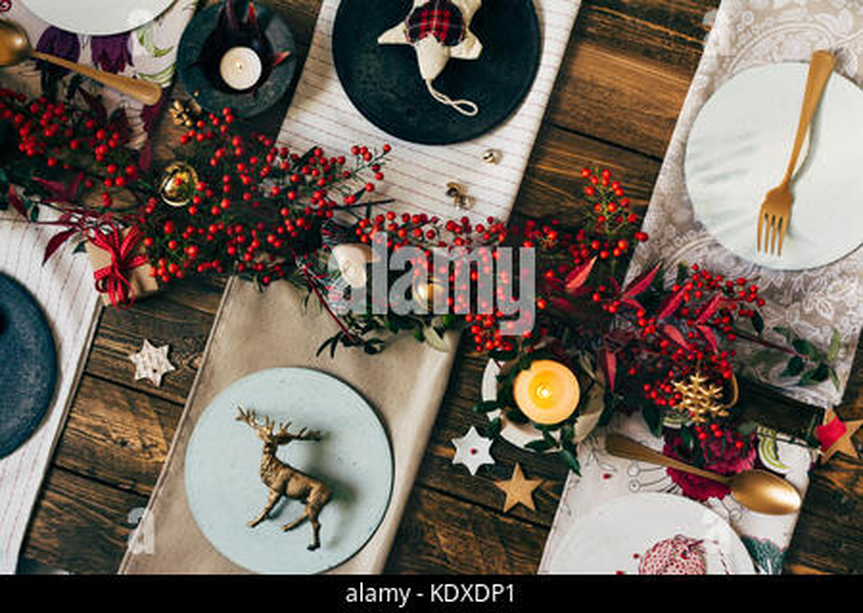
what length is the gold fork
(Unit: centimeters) About 19.9 cm
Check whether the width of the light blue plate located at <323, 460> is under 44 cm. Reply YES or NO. YES
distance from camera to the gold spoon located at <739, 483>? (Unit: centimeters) About 79.0 cm
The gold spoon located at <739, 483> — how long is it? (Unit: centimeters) About 19.3 cm
